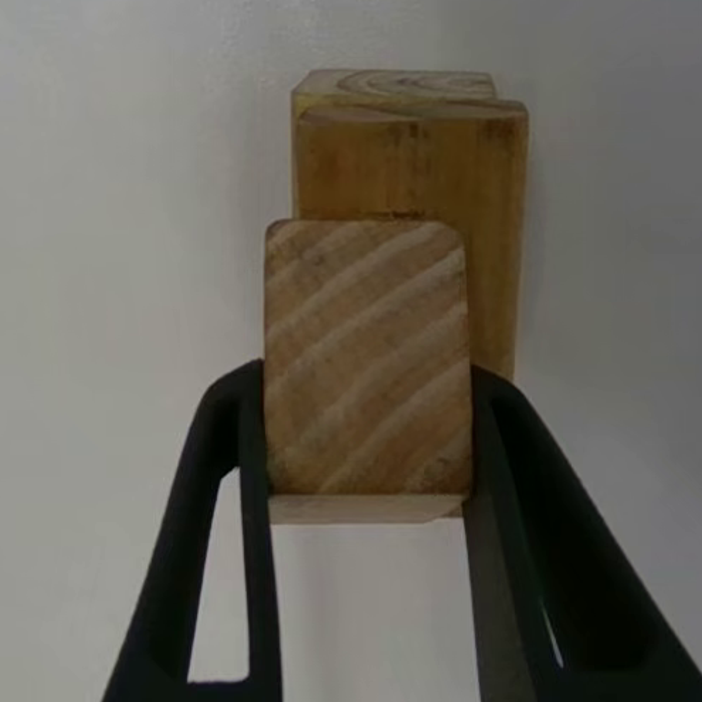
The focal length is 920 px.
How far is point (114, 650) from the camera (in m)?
0.224
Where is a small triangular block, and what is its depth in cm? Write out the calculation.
Position in the image: (368, 356)
Endpoints: (264, 370), (470, 370)
Span in the image = 470 − 264 = 206 px
Actual span ≈ 2.4 cm
Depth = focal length × actual span ÷ span in the image = 920 × 2.4 ÷ 206 = 10.7 cm
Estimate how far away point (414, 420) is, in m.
0.107
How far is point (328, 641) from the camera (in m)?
0.212
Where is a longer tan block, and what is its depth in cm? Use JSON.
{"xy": [409, 193], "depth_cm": 11.1}
